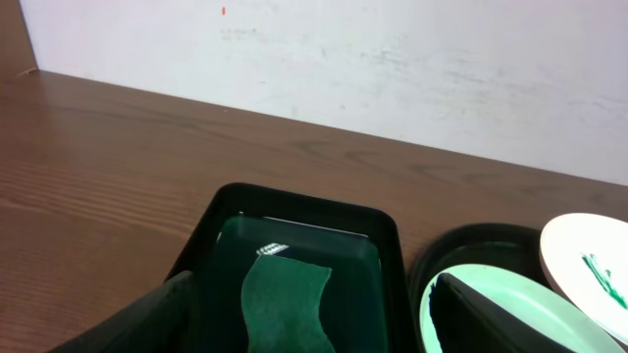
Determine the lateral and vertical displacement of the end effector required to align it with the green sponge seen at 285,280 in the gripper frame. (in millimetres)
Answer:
Move 25 mm left and 117 mm down.
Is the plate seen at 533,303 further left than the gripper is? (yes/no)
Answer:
No
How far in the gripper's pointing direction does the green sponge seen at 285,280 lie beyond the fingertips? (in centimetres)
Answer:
The green sponge seen at 285,280: 12 cm.
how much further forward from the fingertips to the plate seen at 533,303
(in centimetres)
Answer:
About 15 cm along the axis.
